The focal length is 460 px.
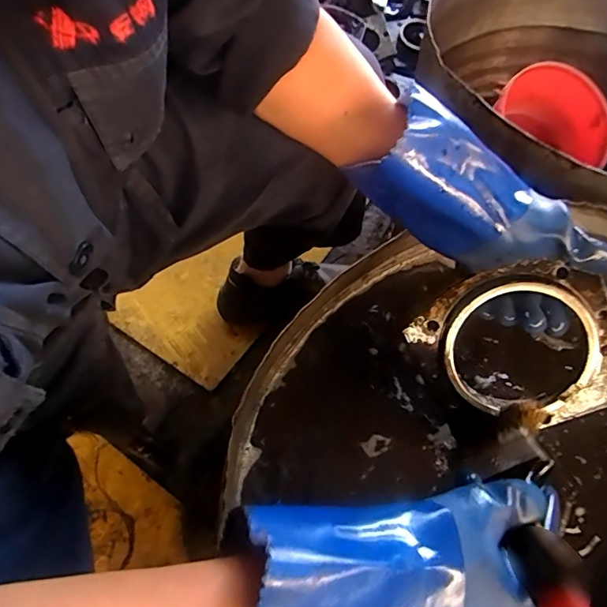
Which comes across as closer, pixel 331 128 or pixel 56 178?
pixel 56 178

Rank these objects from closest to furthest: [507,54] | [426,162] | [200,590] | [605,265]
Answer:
1. [200,590]
2. [426,162]
3. [605,265]
4. [507,54]

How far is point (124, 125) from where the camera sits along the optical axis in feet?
0.91

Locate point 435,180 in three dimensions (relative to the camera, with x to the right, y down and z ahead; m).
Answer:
(0.087, -0.081, 0.301)

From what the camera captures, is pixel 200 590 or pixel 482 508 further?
pixel 482 508

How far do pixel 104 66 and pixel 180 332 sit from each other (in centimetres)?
59.7

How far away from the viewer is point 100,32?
22.6 centimetres

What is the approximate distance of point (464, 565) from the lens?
24.0cm

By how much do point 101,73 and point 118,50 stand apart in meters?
0.02

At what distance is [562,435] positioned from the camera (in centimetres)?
42.5

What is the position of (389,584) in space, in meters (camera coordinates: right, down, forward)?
(0.042, 0.137, 0.218)

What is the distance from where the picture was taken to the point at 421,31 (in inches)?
45.50

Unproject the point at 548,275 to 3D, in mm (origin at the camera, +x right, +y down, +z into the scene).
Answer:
(193, -22, 354)

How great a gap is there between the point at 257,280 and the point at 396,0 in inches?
37.26

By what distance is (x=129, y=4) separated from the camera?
9.06 inches

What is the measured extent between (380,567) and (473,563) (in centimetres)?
6.1

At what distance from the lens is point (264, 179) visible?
41.4 cm

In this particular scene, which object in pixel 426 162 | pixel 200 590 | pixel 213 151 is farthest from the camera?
pixel 213 151

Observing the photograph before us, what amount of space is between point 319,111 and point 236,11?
8.3cm

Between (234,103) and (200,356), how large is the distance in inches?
19.73

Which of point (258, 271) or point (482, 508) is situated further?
point (258, 271)

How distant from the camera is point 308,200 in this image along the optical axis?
47.8 cm

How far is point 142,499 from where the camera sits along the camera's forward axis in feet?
2.22
